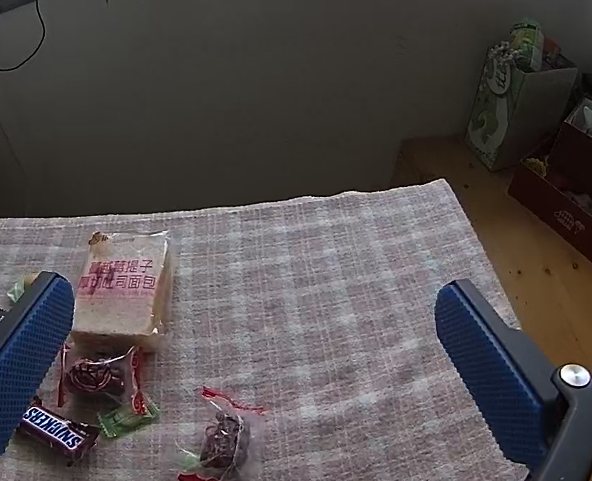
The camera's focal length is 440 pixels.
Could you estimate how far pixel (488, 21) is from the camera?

About 74.1 centimeters.

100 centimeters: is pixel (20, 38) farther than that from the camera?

No.

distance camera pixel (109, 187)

About 87.4 centimeters.

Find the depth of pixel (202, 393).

About 33.6 centimeters.

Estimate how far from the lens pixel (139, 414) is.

About 31.3 centimeters.

